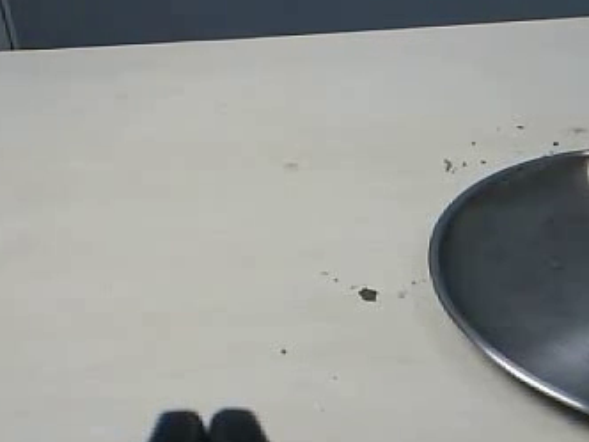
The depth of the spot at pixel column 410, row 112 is 56.4 centimeters.
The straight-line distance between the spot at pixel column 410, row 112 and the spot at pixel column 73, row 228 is 22.7 centimeters.
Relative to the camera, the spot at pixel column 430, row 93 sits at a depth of 58.8 centimeters.
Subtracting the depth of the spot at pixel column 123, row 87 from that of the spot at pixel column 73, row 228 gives -15.2 centimeters.
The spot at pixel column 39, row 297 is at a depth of 41.5 centimeters.
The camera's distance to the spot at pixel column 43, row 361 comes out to 37.7 centimeters.
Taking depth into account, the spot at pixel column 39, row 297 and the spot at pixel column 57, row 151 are 15.4 centimeters apart.
